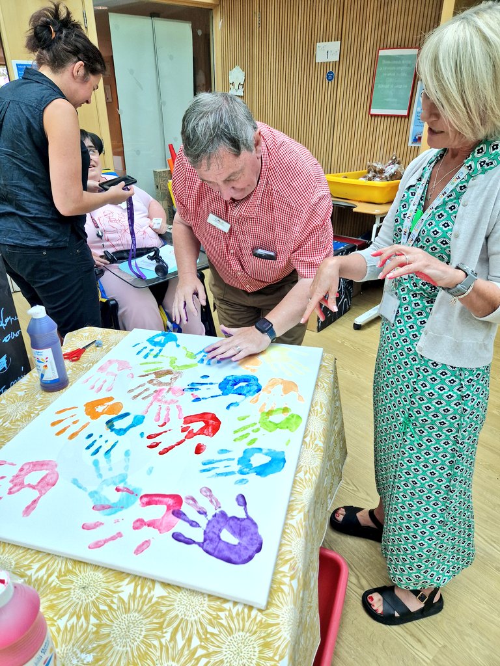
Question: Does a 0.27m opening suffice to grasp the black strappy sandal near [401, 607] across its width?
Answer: yes

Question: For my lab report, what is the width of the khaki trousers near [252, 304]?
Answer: about 0.33m

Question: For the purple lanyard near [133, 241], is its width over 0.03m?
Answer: no

